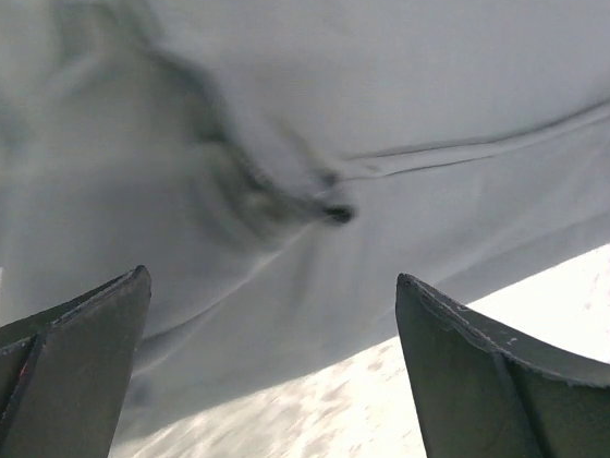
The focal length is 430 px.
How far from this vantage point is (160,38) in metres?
0.169

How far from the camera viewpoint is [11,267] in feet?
0.527

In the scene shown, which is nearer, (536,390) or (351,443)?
(536,390)

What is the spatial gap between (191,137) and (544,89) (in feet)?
0.861

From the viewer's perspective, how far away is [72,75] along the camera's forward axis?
15.6 cm

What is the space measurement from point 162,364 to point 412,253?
6.55 inches

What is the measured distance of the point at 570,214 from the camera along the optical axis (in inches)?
14.80

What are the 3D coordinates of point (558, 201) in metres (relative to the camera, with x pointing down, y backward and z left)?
(-0.023, -0.360, -0.210)

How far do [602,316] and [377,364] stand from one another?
12.89 inches

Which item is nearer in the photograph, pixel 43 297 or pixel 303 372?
pixel 43 297

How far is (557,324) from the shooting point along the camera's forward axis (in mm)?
417

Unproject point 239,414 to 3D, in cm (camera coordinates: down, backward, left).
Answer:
(10.5, -23.9, 3.7)

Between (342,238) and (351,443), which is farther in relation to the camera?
(351,443)

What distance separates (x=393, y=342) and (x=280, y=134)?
0.167 meters

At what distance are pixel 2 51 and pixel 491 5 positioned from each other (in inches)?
10.24

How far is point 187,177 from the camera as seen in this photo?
189mm

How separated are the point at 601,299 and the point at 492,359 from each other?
471 mm

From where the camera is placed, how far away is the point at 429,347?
0.113 metres

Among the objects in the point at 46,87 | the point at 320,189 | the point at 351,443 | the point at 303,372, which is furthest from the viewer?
the point at 351,443

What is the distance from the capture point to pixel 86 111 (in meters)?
0.161

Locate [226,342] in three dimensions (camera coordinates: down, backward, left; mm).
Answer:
(60, -222, 41)

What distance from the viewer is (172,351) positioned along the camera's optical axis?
20.7 centimetres

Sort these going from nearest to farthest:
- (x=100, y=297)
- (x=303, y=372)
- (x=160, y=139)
(x=100, y=297) < (x=160, y=139) < (x=303, y=372)
